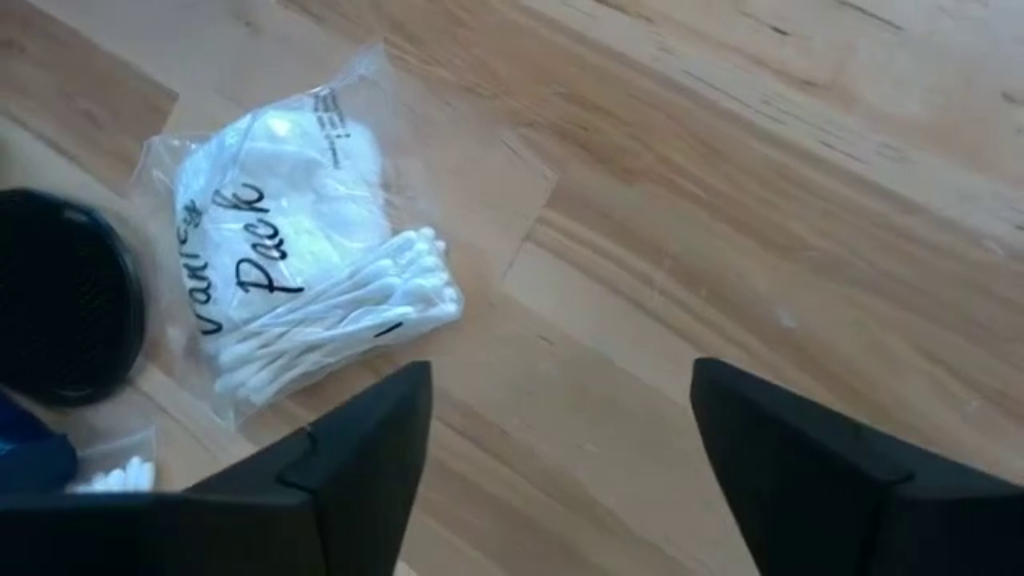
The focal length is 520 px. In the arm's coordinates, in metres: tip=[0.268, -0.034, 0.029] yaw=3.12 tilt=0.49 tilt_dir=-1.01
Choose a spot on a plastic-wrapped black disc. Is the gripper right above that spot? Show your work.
Plastic-wrapped black disc: at (69, 279)
Spot straight below the gripper: (602, 357)
Offset right in the picture ≈ -0.194 m
Offset up in the picture ≈ 0.026 m
Picture right, in the arm's axes = (cos(yaw), sin(yaw)) = (cos(3.12), sin(3.12)) = (-1.000, 0.022)
Picture up, in the arm's axes = (-sin(yaw), cos(yaw)) = (-0.022, -1.000)
Move = offset right · picture right + offset up · picture up = -0.194 · (-1.000, 0.022) + 0.026 · (-0.022, -1.000) = (0.193, -0.030) m
Target = tip + move = (0.268, -0.034) + (0.193, -0.030) = (0.461, -0.064) m
Distance to move = √(0.193² + (-0.030)²) = 0.195 m
Lined up (within 0.02 m)? 0.195 ≥ 0.02, so no
